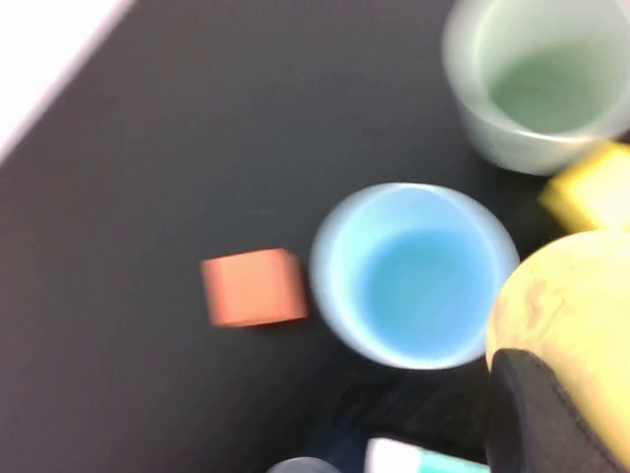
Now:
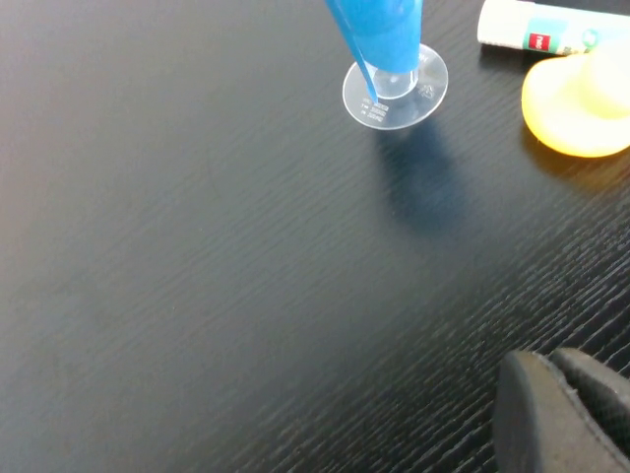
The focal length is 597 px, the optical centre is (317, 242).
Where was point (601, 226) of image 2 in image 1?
out of view
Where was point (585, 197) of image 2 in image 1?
out of view
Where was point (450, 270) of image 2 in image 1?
out of view
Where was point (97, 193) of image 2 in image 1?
out of view
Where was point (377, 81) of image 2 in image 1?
out of view
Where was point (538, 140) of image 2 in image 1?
out of view
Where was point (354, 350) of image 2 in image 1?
out of view
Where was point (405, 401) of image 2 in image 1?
out of view
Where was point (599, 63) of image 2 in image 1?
out of view
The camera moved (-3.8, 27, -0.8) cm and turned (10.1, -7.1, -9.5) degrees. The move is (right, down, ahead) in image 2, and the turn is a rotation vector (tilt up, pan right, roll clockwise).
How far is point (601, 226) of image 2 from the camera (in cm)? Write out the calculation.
Match in image 1: out of view, so can't triangulate
Depth ≈ 25.0 cm
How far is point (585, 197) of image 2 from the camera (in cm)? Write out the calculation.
Match in image 1: out of view, so can't triangulate
Depth ≈ 25.7 cm
